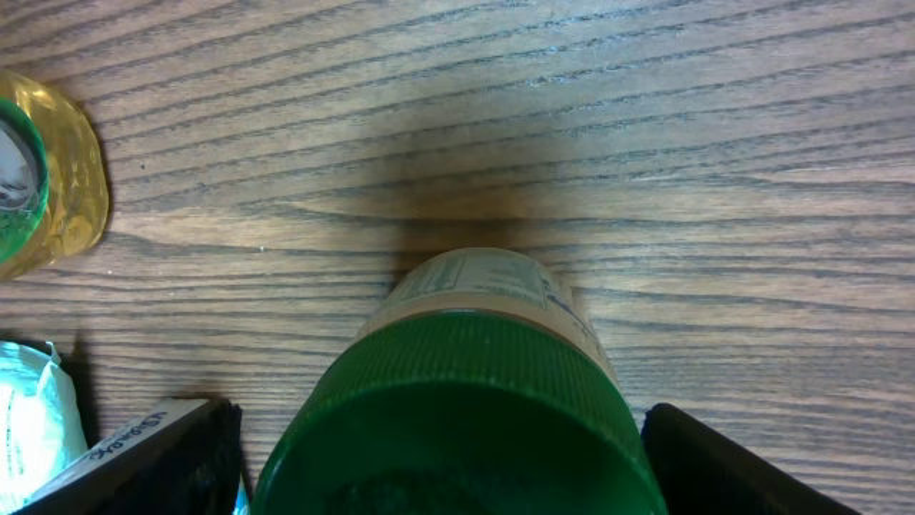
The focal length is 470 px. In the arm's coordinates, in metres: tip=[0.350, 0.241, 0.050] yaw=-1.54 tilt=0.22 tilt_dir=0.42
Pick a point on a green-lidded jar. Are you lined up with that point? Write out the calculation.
Green-lidded jar: at (465, 417)
Going straight down, the gripper lands at: (468, 324)
Gap right in the picture: about 0.005 m
Gap up in the picture: about 0.019 m (measured parallel to the ground, though from here the point appears below the landing spot)
Picture right, in the arm's axes = (cos(yaw), sin(yaw)) = (cos(-1.54), sin(-1.54)) = (0.031, -1.000)
Picture up, in the arm's axes = (-sin(yaw), cos(yaw)) = (1.000, 0.031)
Move = gap right * picture right + gap up * picture up = 0.005 * (0.031, -1.000) + 0.019 * (1.000, 0.031) = (0.019, -0.004) m
Goal = tip + move = (0.350, 0.241) + (0.019, -0.004) = (0.369, 0.237) m
Distance to move = sqrt(0.019^2 + (-0.004)^2) = 0.019 m
Lined up (within 0.02 m)? 0.019 < 0.02, so yes
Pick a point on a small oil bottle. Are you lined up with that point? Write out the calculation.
Small oil bottle: at (52, 172)
Going straight down, the gripper lands at: (468, 324)
Gap right in the picture: about -0.120 m
Gap up in the picture: about 0.048 m
Picture right, in the arm's axes = (cos(yaw), sin(yaw)) = (cos(-1.54), sin(-1.54)) = (0.031, -1.000)
Picture up, in the arm's axes = (-sin(yaw), cos(yaw)) = (1.000, 0.031)
Move = gap right * picture right + gap up * picture up = -0.120 * (0.031, -1.000) + 0.048 * (1.000, 0.031) = (0.044, 0.121) m
Goal = tip + move = (0.350, 0.241) + (0.044, 0.121) = (0.394, 0.362) m
Distance to move = sqrt(0.044^2 + 0.121^2) = 0.129 m
Lined up (within 0.02 m)? 0.129 >= 0.02, so no
